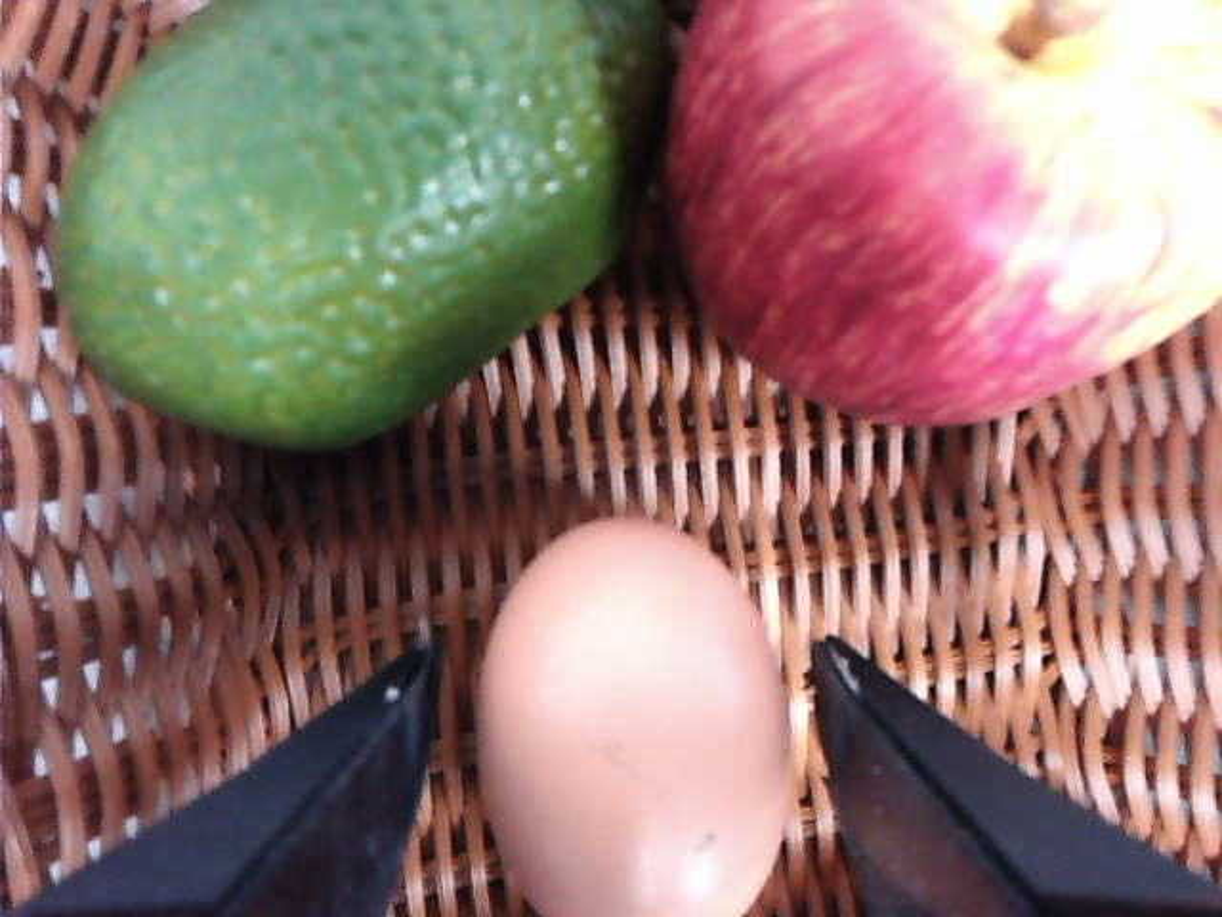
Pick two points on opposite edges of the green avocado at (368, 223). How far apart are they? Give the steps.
Actual size ~ 6.5 cm
Endpoints: (58, 223), (627, 223)
Apparent size = 627 - 58 = 569 px
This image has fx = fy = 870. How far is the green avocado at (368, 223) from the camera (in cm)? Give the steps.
Depth = focal length * actual size / apparent size = 870 * 6.5 / 569 = 9.9 cm
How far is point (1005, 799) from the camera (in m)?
0.083
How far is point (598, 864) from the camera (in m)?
0.107
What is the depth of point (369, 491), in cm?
14.3
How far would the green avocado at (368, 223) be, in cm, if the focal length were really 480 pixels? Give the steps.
Depth = focal length * actual size / apparent size = 480 * 6.5 / 569 = 5.5 cm
